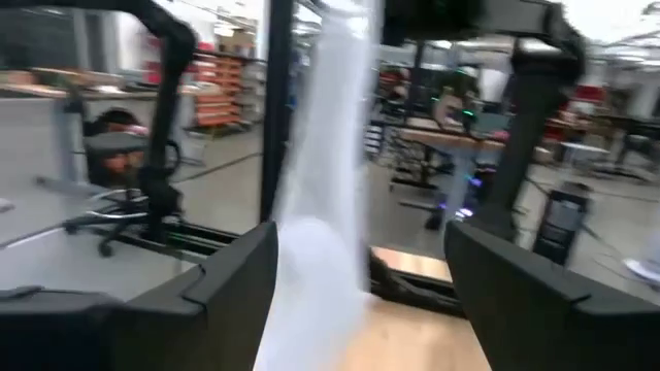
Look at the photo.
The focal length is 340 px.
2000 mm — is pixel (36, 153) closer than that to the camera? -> No
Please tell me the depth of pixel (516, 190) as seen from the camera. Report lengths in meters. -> 0.470 m
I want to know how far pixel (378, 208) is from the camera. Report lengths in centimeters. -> 280.9 cm
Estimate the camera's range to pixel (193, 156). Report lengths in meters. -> 3.485 m
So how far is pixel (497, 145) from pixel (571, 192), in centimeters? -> 73.8 cm
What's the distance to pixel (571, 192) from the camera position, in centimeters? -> 206.5 cm
